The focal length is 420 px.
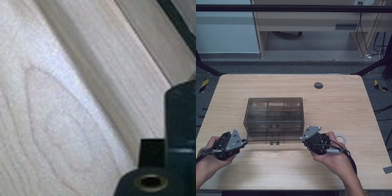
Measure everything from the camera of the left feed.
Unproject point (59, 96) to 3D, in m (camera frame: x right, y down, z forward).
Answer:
(-0.013, -0.001, 0.160)

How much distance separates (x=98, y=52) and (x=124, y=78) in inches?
0.59

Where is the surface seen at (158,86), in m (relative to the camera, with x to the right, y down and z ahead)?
(0.024, -0.005, 0.163)

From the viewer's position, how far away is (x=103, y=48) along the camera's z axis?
166mm

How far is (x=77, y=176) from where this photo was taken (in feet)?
0.50

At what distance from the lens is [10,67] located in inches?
6.40

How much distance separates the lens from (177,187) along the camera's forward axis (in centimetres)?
6.8

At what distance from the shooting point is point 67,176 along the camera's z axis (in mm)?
151

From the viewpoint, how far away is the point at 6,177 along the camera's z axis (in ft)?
0.49

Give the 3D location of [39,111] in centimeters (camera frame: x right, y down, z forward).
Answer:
(-2.1, 0.5, 15.8)

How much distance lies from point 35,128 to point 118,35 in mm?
49

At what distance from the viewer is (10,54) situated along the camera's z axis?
16.4cm

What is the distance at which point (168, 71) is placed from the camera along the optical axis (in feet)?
0.53

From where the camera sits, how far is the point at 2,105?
0.519 feet
